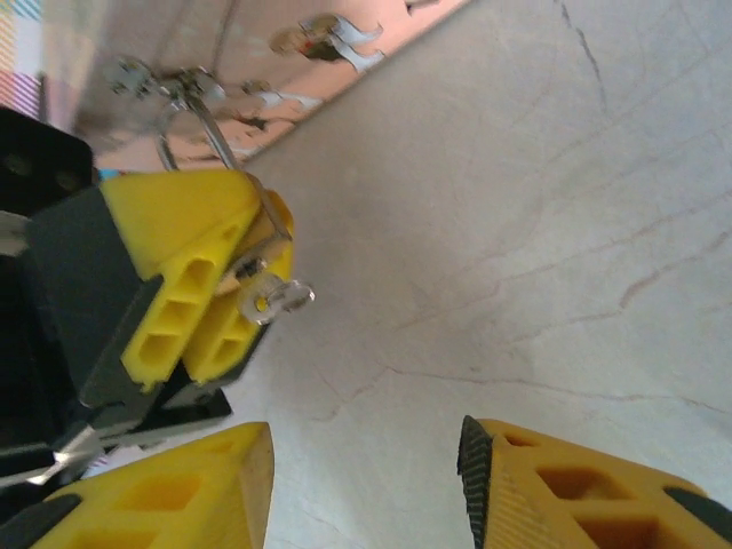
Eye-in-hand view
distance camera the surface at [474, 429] Depth: 0.083 metres.
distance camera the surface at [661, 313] Depth: 0.102 metres.
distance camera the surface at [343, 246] Depth: 0.191 metres.
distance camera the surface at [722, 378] Depth: 0.094 metres.
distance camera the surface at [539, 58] Depth: 0.120 metres.
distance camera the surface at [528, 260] Depth: 0.126 metres.
